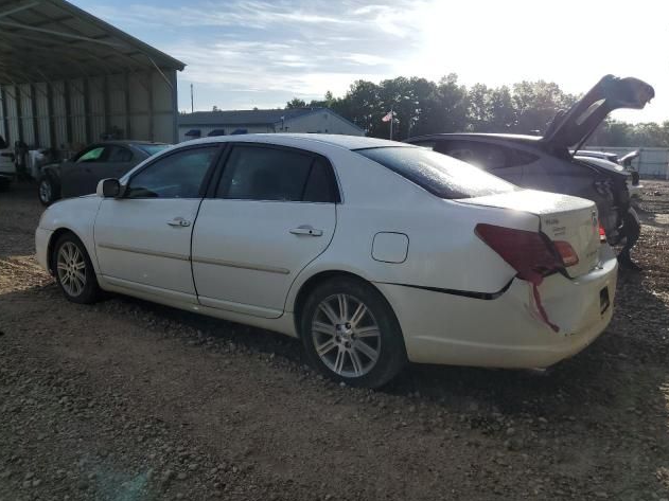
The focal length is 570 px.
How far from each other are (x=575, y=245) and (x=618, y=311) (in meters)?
2.15

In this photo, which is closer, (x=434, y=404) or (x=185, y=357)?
(x=434, y=404)

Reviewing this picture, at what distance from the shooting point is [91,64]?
64.4 feet

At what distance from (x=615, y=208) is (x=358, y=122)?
6263 centimetres

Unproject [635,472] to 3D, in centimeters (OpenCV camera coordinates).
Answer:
(143, 106, 272)

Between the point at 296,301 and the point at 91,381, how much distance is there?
139 cm

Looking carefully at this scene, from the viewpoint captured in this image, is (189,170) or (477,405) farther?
(189,170)

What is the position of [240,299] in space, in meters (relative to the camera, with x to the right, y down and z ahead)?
(-0.66, 0.34, 4.02)

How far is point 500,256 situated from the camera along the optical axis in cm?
301

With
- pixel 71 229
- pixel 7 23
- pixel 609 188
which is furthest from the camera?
pixel 7 23

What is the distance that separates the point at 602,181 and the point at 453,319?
156 inches

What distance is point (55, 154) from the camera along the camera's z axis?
67.7 feet

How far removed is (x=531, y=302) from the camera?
300cm

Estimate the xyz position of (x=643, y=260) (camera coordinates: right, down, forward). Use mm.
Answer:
(3914, 121, 7269)

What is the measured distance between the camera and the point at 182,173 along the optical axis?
454 cm

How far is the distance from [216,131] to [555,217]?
42.1m

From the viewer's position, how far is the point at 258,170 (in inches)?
161

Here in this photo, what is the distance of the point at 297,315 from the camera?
12.4 ft

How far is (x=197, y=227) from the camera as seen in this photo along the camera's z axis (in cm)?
417

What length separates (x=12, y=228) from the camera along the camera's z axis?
983 centimetres

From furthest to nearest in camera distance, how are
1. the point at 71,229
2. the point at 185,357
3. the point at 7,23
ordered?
the point at 7,23, the point at 71,229, the point at 185,357

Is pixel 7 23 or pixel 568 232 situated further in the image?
pixel 7 23

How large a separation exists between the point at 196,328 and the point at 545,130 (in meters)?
4.71
